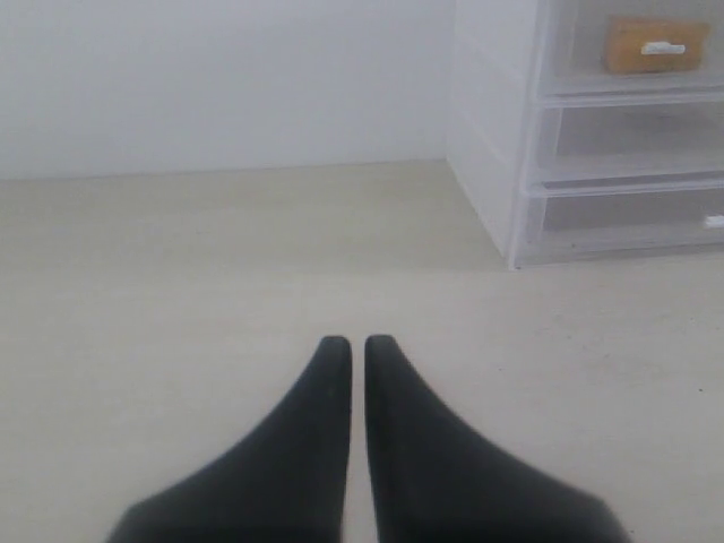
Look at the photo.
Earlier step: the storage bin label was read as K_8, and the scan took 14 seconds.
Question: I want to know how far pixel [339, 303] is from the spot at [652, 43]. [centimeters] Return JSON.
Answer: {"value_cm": 29.7}

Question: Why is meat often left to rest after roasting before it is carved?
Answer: Resting helps the meat hold on to its juices when it is cut.

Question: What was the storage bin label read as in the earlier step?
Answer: K_8

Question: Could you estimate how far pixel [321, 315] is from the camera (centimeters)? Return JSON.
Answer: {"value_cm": 43.7}

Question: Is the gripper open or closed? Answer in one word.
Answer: Closed

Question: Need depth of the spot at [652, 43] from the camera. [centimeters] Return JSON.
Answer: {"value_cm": 39.8}

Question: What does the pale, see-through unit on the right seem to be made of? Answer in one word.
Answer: Plastic

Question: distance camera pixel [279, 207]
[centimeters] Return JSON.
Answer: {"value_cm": 59.5}

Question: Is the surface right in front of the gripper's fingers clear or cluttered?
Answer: Clear, nothing on it

